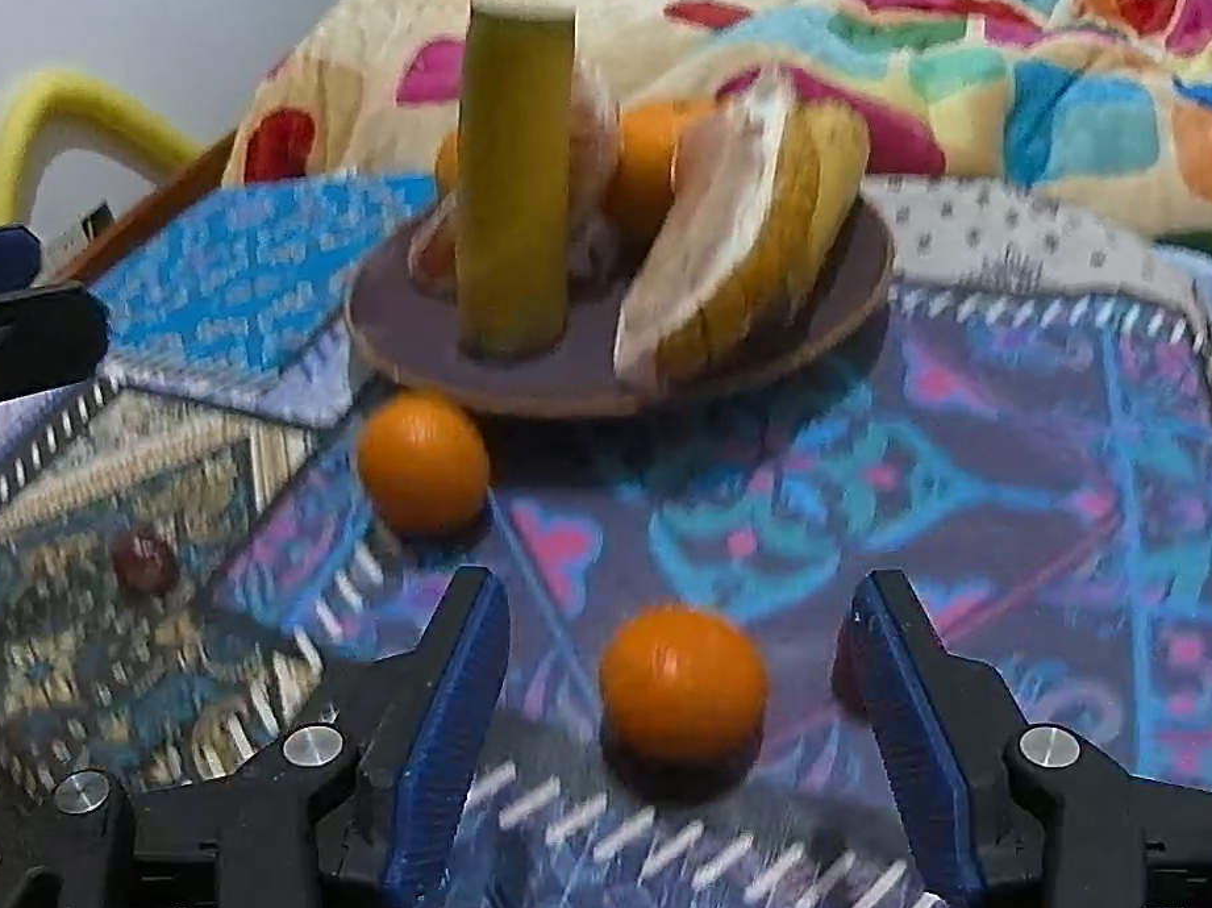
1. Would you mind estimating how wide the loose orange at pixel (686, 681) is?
I'd say 3.2 cm.
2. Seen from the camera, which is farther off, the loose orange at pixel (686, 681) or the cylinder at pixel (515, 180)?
The cylinder, by depth.
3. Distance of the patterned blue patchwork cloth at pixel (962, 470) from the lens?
21.7 cm from the camera.
